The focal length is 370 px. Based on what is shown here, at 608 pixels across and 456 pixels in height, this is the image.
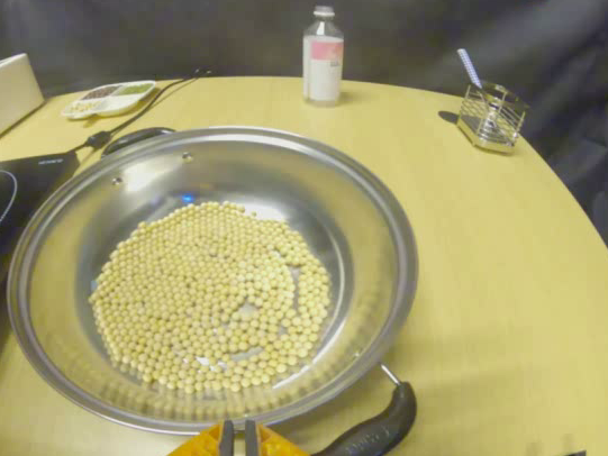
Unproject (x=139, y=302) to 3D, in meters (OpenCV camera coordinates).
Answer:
(-0.130, 0.066, 0.261)

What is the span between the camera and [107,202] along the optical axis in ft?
0.937

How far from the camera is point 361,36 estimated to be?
61.5 centimetres

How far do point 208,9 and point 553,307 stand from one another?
0.765 meters

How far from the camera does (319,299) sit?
27.7 centimetres

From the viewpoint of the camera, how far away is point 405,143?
1.610ft

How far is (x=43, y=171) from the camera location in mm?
314

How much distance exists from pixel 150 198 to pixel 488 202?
1.232ft

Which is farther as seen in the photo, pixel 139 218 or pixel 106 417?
pixel 139 218

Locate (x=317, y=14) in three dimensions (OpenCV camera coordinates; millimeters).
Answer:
(37, -370, 459)

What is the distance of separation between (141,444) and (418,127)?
57.3 centimetres

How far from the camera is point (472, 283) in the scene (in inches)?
11.90

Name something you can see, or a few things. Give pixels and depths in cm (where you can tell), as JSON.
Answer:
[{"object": "dark long handle", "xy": [366, 431], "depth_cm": 18.5}, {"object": "wooden table", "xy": [515, 238], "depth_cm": 35.6}, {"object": "pot", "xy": [214, 273], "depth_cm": 29.0}, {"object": "small dark loop handle", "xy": [138, 137]}]

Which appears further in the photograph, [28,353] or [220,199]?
[220,199]

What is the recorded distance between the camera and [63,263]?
23.9 cm

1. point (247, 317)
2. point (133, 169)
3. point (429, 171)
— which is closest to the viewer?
point (247, 317)

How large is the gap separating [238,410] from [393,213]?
18.0 centimetres

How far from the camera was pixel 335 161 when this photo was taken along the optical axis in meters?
0.301
